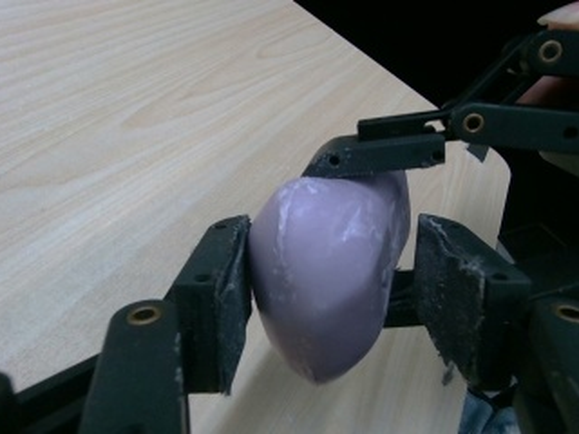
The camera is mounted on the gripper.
Is the camera more than 3.2 cm away from pixel <503, 378>?
Yep
how far away is pixel <140, 116> from the camera in this shot
About 25.7 cm
What is the depth value of the purple soap near <328, 272>?
About 9.3 cm
Looking at this photo, what's the depth of pixel <540, 123>?
About 9.7 cm
